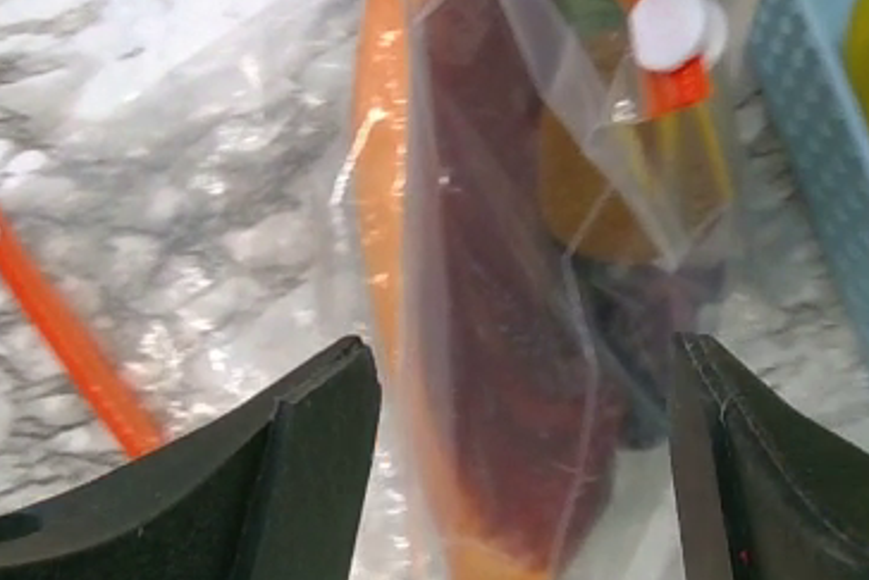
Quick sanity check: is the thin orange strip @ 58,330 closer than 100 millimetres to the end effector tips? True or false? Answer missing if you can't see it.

false

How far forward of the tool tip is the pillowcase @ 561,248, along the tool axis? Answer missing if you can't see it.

missing

